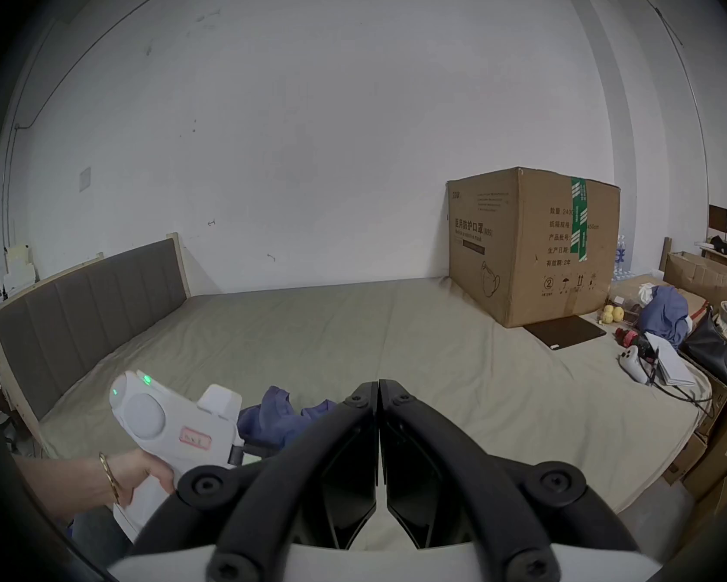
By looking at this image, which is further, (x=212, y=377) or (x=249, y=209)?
(x=249, y=209)

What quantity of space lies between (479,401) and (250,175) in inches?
51.21

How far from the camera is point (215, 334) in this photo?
2.602 feet

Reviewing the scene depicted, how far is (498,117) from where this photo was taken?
0.949 meters

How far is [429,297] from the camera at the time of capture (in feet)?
3.247

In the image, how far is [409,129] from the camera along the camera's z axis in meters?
1.000

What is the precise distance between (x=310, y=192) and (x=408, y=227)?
1.673ft

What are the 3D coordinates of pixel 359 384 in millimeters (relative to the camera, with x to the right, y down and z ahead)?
(-12, 212, 536)

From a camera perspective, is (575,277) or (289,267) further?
(289,267)

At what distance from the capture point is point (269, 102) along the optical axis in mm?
937

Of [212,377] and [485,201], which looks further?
[485,201]

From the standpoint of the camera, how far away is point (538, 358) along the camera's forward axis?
0.518 metres

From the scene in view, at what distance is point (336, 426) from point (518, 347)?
0.676 m

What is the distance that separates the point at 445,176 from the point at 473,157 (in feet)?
0.615

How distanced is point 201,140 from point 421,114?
1.166 m

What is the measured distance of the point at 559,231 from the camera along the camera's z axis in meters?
0.579

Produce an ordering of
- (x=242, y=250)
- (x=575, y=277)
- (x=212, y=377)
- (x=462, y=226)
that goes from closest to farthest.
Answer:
1. (x=212, y=377)
2. (x=575, y=277)
3. (x=462, y=226)
4. (x=242, y=250)

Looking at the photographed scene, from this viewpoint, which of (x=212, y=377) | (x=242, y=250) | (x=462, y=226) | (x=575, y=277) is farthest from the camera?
(x=242, y=250)

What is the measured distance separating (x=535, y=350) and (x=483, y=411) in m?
0.285

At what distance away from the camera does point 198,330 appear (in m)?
0.817

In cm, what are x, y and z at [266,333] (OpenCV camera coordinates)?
(-33.0, 14.5, 78.9)

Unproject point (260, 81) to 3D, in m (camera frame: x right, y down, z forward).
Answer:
(-0.558, -1.057, 0.888)

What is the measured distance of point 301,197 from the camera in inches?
43.95
